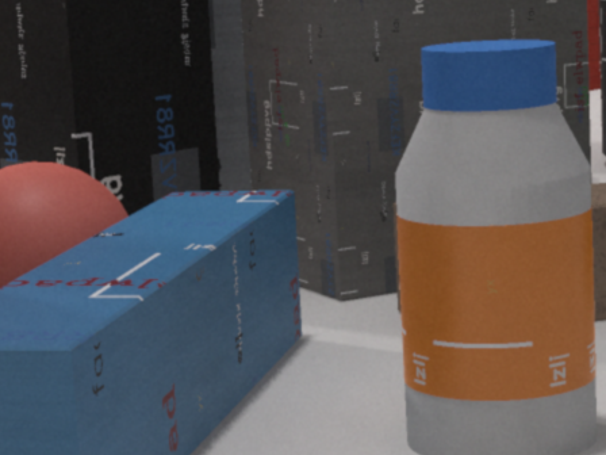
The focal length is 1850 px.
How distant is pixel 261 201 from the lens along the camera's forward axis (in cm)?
51.5

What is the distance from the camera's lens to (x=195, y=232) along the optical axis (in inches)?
18.52

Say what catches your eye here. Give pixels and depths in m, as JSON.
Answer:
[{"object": "bottle", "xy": [495, 263], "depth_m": 0.400}, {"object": "box", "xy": [91, 378], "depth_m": 0.362}]

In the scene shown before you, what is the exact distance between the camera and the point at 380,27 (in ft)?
1.904

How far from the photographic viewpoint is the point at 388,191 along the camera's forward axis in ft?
1.934

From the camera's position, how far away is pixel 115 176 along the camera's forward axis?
61.9cm

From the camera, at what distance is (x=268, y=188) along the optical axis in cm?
62.5

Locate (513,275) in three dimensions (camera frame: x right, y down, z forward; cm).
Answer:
(4.6, 1.0, 40.0)

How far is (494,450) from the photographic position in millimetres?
407

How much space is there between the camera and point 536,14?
606mm

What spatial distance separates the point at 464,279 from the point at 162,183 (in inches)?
9.72

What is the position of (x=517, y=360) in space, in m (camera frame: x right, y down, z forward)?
(0.047, 0.029, 0.403)
